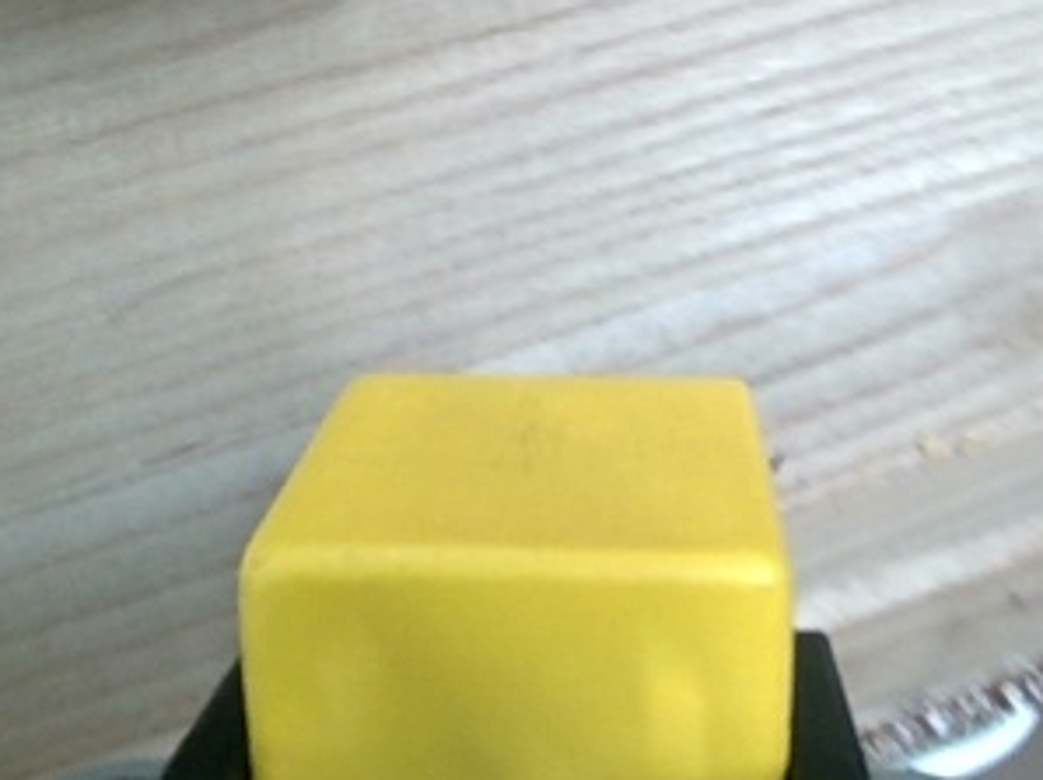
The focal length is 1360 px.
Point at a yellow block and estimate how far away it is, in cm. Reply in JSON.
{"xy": [516, 697], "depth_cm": 11.7}
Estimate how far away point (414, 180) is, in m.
0.272
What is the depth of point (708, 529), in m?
0.122
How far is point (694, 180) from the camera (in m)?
0.282
